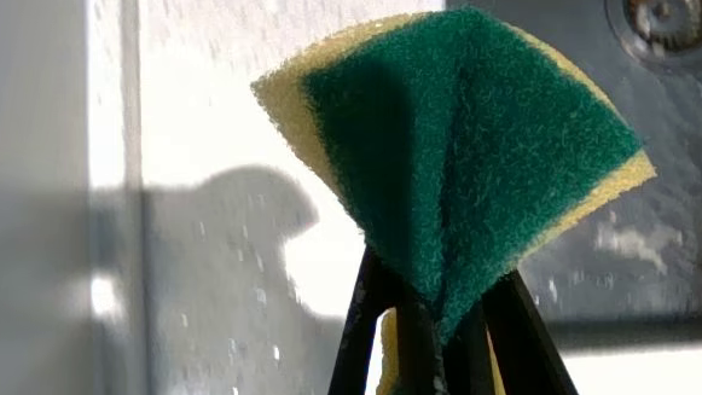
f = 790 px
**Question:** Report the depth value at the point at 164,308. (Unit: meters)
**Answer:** 0.353 m

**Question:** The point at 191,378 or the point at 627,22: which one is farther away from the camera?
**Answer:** the point at 627,22

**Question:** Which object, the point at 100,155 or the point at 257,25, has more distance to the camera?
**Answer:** the point at 257,25

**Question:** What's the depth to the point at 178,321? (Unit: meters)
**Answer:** 0.353 m

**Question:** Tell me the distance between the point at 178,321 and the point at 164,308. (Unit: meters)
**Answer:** 0.008 m

